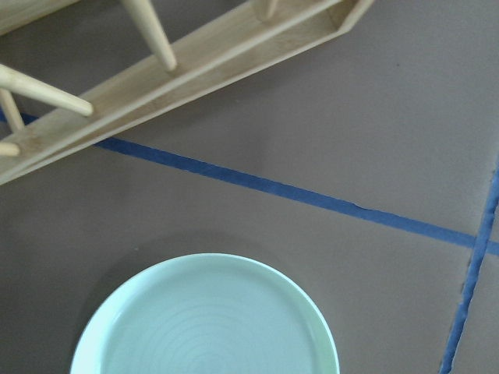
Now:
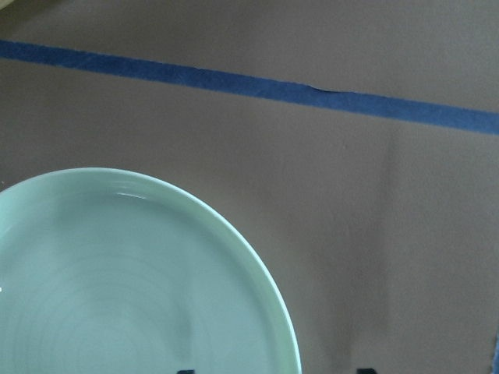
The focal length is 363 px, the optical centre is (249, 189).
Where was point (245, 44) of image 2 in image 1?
[326, 175]
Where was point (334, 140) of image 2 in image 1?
[375, 241]
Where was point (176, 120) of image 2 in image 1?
[278, 220]
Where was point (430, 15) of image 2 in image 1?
[436, 171]
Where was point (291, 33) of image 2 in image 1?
[355, 172]
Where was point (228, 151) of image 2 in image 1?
[311, 243]
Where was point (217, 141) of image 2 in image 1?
[305, 236]
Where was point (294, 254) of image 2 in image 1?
[347, 309]
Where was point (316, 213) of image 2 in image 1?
[362, 286]
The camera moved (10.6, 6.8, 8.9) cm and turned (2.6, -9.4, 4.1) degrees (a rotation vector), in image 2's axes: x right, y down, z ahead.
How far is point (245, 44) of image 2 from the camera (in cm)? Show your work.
Same point in image 1: (326, 175)
Lens distortion: small
With the camera's turn undone = (326, 175) rotated by (-2.6, 9.4, -4.1) degrees = (390, 183)
Shift in x = 390 - 245 = 145 px
Pixels from centre = 390 - 249 = 141 px
Depth = (focal length * move right - pixels from centre * move ahead) / shift = (363 * 10.6 - 141 * 8.9) / 145 = (3847.8 - 1254.9) / 145 = 2592.9 / 145 = 17.9 cm
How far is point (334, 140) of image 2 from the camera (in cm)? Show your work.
Same point in image 1: (375, 241)
Lens distortion: small
With the camera's turn undone = (375, 241) rotated by (-2.6, 9.4, -4.1) degrees = (452, 250)
Shift in x = 452 - 334 = 118 px
Pixels from centre = 452 - 249 = 203 px
Depth = (focal length * move right - pixels from centre * move ahead) / shift = (363 * 10.6 - 203 * 8.9) / 118 = (3847.8 - 1806.7) / 118 = 2041.1 / 118 = 17.3 cm
